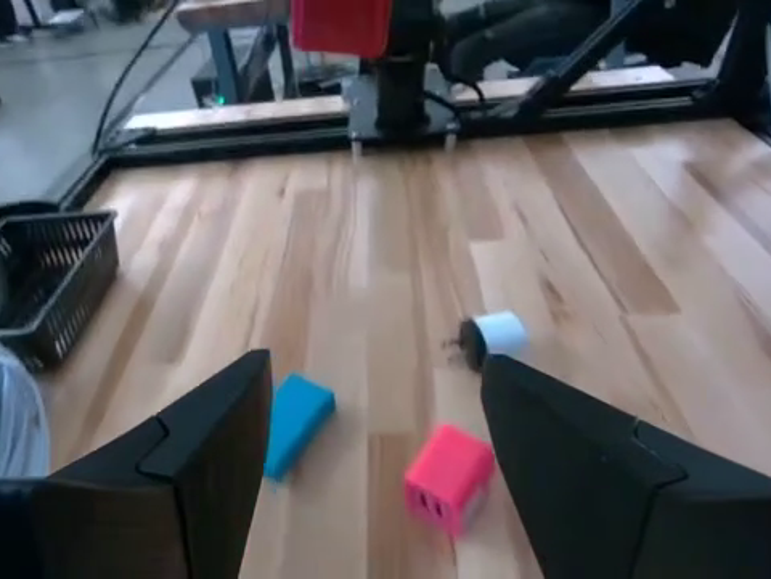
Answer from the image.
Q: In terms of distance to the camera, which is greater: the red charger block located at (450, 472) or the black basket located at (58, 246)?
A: the black basket
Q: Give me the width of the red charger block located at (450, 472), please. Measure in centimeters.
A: roughly 4.1 centimeters
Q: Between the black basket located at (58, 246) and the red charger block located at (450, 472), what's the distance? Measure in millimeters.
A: roughly 422 millimeters
